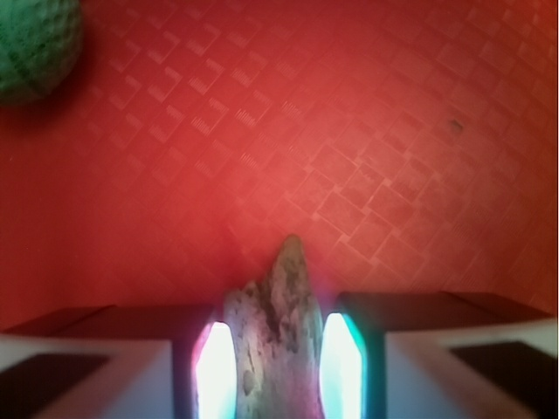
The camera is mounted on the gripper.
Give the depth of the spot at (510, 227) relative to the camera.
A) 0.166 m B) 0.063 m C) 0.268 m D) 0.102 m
B
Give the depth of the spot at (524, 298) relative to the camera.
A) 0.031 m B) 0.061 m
B
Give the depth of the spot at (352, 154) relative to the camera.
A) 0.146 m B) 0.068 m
B
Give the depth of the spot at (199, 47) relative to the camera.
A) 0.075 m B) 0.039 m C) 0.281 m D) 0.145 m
A
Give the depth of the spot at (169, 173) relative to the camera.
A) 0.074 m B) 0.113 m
A
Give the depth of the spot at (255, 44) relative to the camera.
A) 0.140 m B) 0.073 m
B
